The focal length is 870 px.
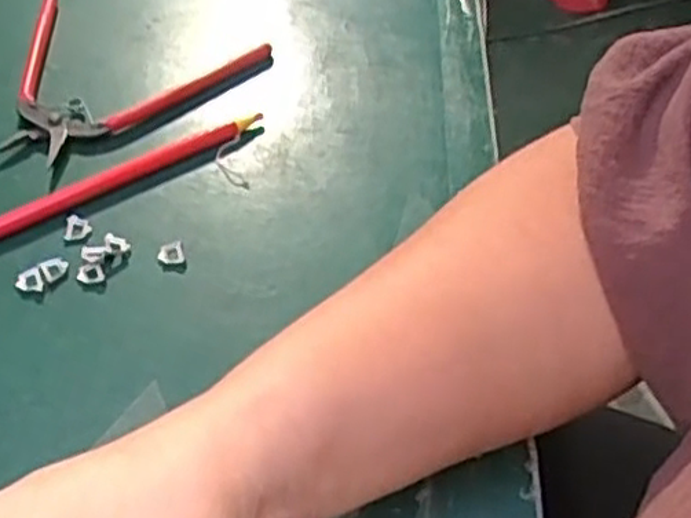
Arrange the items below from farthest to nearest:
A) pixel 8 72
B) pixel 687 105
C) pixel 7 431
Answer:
pixel 8 72 → pixel 7 431 → pixel 687 105

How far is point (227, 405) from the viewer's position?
0.757 feet

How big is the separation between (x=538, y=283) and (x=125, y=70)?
294mm

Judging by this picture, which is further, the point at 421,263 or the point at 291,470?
the point at 421,263

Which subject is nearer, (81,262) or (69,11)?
(81,262)

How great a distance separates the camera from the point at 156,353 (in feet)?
1.14

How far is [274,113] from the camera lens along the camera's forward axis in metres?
0.44

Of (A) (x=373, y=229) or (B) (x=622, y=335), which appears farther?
(A) (x=373, y=229)

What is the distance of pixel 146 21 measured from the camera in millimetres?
498

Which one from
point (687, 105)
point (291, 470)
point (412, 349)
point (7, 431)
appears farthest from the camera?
point (7, 431)

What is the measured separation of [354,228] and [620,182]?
13.2 centimetres

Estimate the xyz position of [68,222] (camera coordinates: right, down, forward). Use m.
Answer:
(-0.126, -0.017, 0.390)

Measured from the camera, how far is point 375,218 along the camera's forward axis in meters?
0.40

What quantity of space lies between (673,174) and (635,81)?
3.9 centimetres

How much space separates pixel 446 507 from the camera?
30.5 cm

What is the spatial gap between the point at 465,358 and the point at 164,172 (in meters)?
0.20

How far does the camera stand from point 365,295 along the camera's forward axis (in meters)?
0.27

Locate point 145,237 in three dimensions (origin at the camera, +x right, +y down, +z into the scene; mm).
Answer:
(-90, -10, 386)

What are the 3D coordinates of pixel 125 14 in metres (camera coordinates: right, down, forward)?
(-0.128, -0.143, 0.506)

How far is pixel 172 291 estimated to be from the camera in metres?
0.37

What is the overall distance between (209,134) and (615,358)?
22.2 centimetres

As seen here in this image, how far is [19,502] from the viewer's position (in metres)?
0.20

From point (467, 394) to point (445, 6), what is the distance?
11.58 inches
